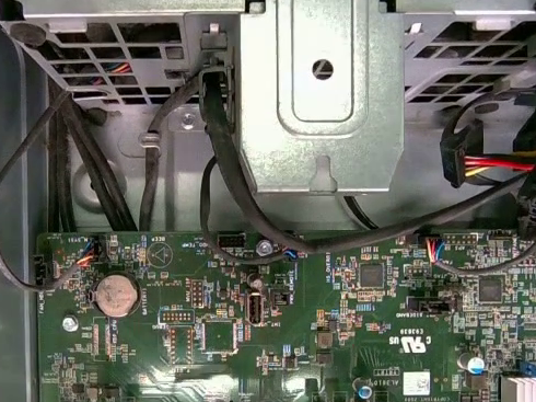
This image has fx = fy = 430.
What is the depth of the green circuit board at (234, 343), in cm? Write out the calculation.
Actual span: about 22.8 cm
Edge pixels: (38, 318), (499, 378)
Span in pixels = sqrt((499 - 38)^2 + (378 - 318)^2) = 465 px
Depth = focal length * actual span / span in pixels = 430 * 22.8 / 465 = 21.1 cm
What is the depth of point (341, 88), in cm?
12.6
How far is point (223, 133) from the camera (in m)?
0.14
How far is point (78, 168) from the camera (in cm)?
22.4
